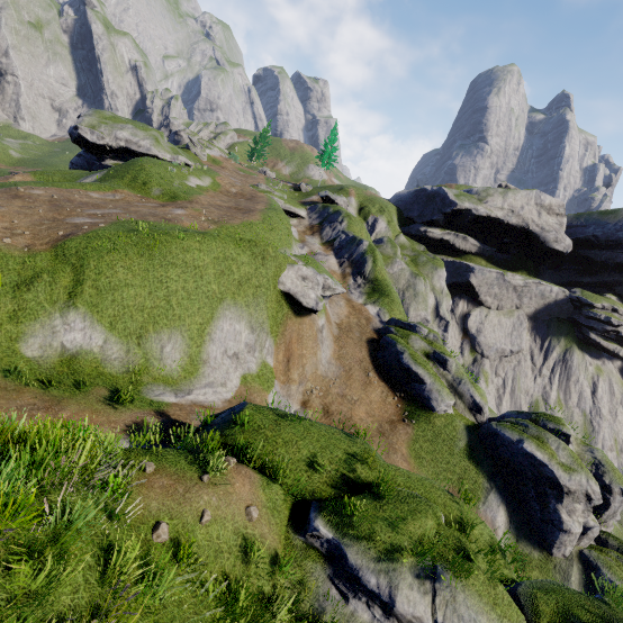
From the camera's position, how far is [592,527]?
19129mm

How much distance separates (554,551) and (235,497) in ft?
63.3

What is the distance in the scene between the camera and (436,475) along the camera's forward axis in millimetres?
20629

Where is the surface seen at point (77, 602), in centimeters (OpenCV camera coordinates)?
(-317, 390, 496)

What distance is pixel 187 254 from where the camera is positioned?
60.9ft

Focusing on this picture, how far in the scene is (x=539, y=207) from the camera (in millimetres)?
54648

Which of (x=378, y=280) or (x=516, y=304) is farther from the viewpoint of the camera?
(x=516, y=304)

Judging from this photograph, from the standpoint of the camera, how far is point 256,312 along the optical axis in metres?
20.7

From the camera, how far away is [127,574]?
562 cm

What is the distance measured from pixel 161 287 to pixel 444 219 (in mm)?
47831

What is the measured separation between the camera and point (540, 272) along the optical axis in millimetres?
62545

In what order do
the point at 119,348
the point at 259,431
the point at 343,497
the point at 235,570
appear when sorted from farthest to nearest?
the point at 119,348, the point at 259,431, the point at 343,497, the point at 235,570

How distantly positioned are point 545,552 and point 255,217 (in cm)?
2804

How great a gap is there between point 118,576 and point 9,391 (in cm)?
983

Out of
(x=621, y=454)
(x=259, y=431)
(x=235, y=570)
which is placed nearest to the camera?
(x=235, y=570)

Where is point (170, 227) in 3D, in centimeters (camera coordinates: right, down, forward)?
(-828, -494, 2055)

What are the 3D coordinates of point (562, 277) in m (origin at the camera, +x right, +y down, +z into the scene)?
(41.76, -5.91, 61.15)

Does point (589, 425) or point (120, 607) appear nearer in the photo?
point (120, 607)

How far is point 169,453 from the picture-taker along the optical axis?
27.5 ft

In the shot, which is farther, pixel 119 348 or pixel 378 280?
pixel 378 280

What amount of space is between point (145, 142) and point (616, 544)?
5087cm

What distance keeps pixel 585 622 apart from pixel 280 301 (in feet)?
56.7

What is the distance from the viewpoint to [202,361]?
17.9 meters
